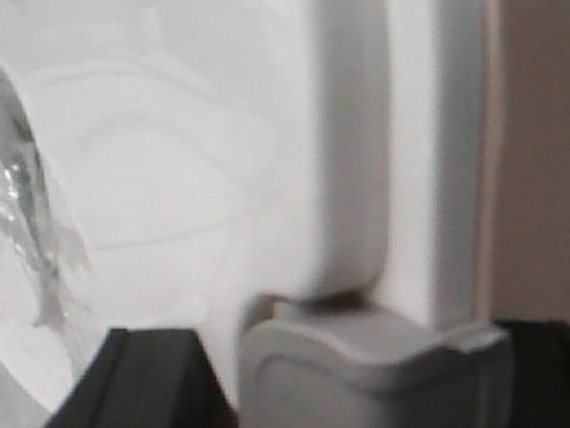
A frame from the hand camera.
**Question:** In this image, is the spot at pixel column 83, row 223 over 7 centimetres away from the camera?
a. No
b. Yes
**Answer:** b. Yes

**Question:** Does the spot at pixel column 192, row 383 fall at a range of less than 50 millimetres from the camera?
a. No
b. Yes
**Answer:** a. No

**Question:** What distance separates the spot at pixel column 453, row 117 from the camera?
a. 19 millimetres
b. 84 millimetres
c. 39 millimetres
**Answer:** b. 84 millimetres

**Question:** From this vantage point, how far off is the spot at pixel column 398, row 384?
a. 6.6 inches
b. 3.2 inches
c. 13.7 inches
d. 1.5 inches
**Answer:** b. 3.2 inches

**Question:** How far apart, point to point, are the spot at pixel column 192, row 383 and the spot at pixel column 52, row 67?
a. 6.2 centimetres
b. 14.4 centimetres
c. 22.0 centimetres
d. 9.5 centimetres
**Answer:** a. 6.2 centimetres

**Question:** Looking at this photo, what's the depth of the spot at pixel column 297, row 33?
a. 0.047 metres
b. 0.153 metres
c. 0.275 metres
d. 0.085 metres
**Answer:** d. 0.085 metres

